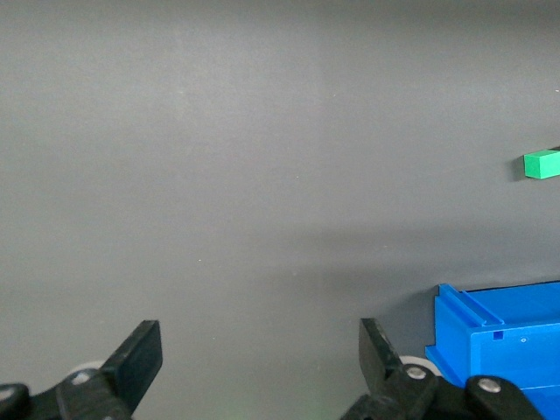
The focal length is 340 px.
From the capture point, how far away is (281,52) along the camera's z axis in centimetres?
50.0

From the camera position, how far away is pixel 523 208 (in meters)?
0.55

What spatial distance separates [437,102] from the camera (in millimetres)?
516

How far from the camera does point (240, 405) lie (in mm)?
619

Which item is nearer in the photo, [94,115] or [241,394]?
[94,115]

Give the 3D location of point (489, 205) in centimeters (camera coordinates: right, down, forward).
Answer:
(33.7, -1.4, 54.8)

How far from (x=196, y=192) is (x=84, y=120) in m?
0.20

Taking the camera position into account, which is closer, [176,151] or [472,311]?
[472,311]

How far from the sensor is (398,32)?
0.49 m

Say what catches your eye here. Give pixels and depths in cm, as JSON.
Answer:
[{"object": "green cube", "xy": [542, 163], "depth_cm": 50.3}]

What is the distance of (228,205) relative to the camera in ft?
1.79

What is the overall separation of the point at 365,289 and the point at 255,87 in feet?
1.22

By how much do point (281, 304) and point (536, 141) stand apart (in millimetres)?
486

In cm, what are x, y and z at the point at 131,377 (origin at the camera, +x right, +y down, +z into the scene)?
(-5.5, 6.0, 12.2)

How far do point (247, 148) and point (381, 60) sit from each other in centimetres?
24.1

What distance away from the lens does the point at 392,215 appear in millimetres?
550

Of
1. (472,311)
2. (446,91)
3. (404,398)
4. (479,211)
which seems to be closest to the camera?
(404,398)

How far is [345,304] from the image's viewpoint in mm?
581
